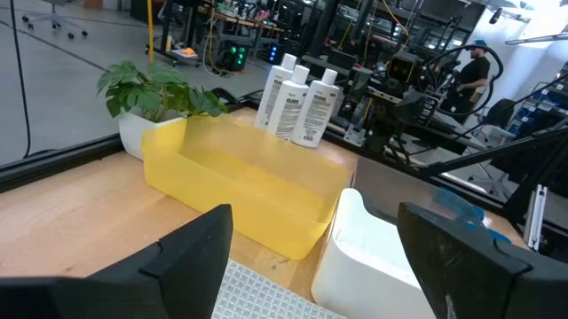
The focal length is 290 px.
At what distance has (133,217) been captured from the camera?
31.7cm

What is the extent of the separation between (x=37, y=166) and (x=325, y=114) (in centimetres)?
50.6

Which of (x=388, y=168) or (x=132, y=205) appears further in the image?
(x=388, y=168)

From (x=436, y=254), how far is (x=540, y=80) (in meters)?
4.071

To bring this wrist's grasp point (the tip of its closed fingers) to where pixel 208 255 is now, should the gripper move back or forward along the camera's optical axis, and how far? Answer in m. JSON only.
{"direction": "back", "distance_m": 0.028}

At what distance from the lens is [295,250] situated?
0.329 metres

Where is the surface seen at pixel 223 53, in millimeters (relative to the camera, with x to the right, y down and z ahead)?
(-907, -1559, 4111)

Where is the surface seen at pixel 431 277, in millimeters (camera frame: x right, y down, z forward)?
(43, 35, 85)

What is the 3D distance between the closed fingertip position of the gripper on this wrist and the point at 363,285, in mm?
168

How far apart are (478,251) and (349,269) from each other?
0.188 meters

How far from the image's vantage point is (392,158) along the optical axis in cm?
76.0

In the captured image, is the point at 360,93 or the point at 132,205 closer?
the point at 132,205

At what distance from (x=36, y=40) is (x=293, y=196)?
4136mm

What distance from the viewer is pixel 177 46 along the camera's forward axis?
408.4 centimetres

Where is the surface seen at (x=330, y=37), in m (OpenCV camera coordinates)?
(0.177, -0.500, 1.149)

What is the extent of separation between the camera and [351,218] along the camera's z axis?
0.355 metres

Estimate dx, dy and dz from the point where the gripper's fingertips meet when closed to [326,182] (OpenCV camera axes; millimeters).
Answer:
(54, 13, 355)

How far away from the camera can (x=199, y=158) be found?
46.7 centimetres

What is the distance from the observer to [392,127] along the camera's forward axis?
0.715 metres

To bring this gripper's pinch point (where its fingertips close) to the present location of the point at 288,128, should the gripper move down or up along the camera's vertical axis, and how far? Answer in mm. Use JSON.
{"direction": "up", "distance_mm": 84}

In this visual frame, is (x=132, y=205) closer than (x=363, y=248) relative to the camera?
Yes

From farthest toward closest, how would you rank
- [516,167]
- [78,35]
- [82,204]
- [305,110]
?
[78,35] > [516,167] > [305,110] > [82,204]

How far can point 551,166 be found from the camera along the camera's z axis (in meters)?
0.635

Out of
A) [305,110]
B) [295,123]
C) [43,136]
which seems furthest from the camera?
[43,136]

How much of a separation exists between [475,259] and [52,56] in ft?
12.806

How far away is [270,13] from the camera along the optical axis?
3890 mm

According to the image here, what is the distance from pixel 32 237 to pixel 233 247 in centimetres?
18.6
